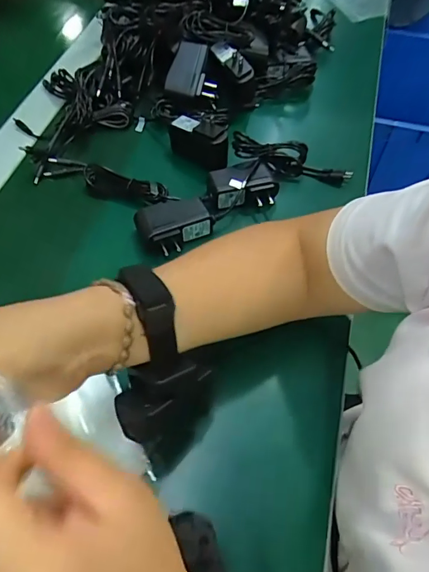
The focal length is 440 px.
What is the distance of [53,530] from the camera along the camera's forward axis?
0.151 m

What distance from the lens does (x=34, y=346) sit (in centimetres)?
22.4

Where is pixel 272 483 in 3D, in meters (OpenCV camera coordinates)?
(0.048, 0.165, 0.369)

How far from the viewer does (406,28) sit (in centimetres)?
121.4

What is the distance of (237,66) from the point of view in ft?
1.702

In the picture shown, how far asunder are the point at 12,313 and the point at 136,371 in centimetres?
8.9

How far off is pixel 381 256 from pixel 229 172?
0.243 m

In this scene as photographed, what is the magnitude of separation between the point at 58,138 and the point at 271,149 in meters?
0.254

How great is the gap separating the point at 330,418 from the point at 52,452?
262 mm

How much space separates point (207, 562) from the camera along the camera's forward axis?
0.227 metres

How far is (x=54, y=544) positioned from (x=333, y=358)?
280 mm

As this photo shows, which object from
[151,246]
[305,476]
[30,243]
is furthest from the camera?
[30,243]

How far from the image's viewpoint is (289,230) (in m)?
0.348

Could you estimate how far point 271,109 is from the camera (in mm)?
595

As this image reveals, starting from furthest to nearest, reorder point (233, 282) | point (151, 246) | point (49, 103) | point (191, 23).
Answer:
1. point (49, 103)
2. point (191, 23)
3. point (151, 246)
4. point (233, 282)

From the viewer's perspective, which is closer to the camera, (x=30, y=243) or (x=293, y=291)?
(x=293, y=291)

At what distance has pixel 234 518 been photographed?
0.362 m

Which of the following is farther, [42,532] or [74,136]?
[74,136]

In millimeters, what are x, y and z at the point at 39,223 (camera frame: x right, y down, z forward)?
(-190, -68, 477)

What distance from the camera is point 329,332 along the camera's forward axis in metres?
0.376

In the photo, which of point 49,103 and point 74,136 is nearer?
point 74,136

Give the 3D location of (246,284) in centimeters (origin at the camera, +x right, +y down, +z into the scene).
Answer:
(2.3, -0.1, 32.8)

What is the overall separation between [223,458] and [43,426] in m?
0.229
